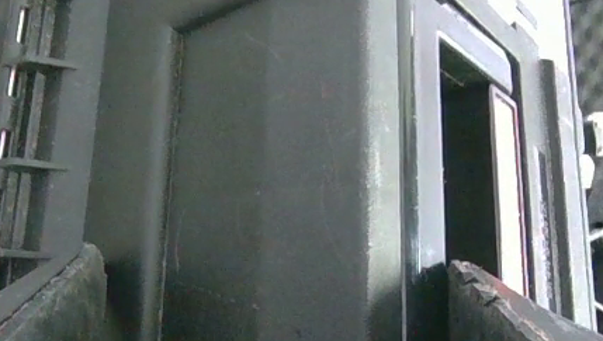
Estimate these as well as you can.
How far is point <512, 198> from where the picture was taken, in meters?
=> It's about 0.18 m away.
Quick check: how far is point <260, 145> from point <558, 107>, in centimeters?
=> Just about 13 cm.
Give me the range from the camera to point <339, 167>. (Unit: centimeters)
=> Roughly 13 cm from the viewpoint.
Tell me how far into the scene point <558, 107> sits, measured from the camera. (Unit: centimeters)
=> Roughly 22 cm from the viewpoint.
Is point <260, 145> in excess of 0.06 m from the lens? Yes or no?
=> Yes
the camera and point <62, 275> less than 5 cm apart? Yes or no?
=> No
